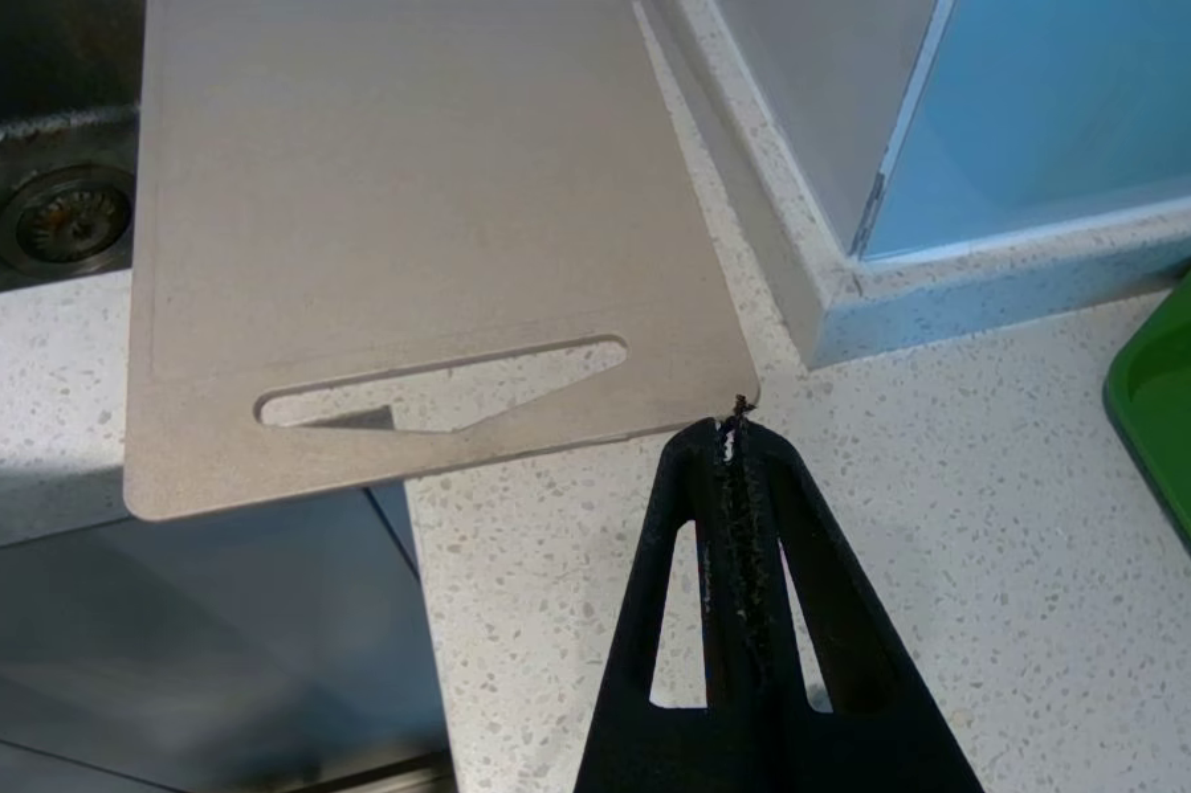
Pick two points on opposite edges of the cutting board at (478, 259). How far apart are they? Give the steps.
Actual size ≈ 25.7 cm
Edges: (135, 259), (716, 259)
Apparent size = 716 - 135 = 581 px
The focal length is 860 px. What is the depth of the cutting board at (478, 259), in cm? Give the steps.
Distance = focal length × actual size / apparent size = 860 × 25.7 / 581 = 38.0 cm
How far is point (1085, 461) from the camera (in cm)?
34.6
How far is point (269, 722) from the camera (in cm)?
75.0
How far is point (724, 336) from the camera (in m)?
0.36
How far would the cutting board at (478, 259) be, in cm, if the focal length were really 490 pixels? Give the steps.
Distance = focal length × actual size / apparent size = 490 × 25.7 / 581 = 21.7 cm
